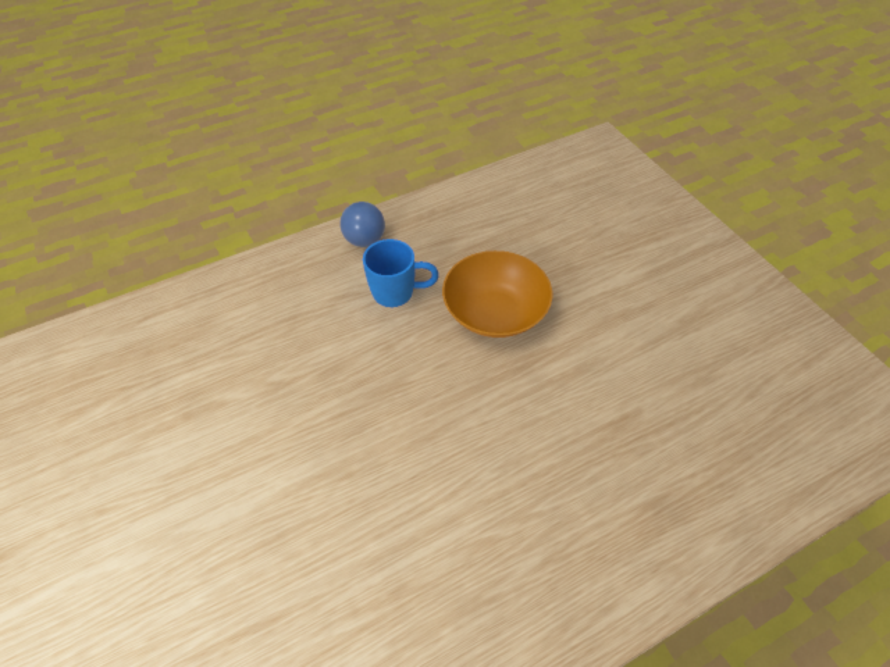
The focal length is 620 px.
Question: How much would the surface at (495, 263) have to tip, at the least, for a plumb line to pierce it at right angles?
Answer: Roughly 58 deg.

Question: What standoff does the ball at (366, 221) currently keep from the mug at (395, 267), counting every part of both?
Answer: Roughly 48mm.

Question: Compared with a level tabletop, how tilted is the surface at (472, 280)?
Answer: Roughly 46 deg.

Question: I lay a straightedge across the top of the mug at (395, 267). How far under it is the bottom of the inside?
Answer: Roughly 70mm.

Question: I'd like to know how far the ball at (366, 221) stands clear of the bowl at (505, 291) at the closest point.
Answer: Roughly 137mm.

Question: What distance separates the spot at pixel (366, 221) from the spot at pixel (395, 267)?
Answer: Roughly 82mm.

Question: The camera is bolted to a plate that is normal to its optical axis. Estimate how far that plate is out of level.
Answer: Roughly 36 deg.

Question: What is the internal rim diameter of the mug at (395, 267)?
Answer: Roughly 66mm.

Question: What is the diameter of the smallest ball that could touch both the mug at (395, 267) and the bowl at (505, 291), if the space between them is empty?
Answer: Roughly 11mm.

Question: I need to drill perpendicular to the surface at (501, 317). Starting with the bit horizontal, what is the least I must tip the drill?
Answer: Roughly 90 deg.

